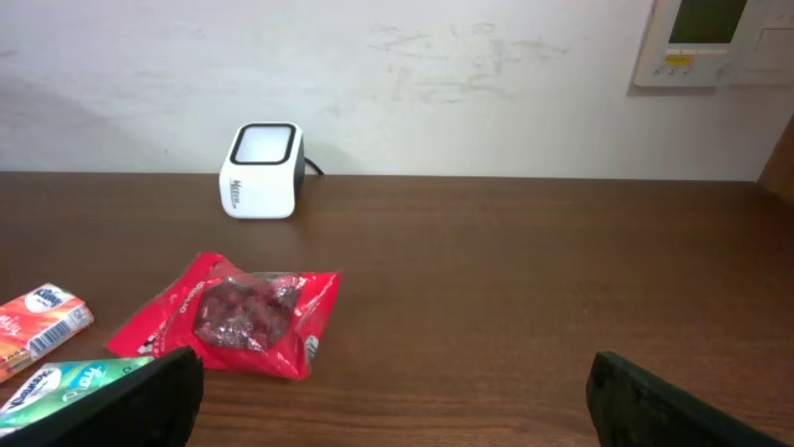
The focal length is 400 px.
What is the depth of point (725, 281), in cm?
40.2
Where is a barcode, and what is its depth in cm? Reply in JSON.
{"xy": [58, 330], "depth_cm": 31.4}
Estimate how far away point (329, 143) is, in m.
0.604
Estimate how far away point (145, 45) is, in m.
0.539
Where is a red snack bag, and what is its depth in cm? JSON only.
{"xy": [249, 317], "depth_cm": 29.0}
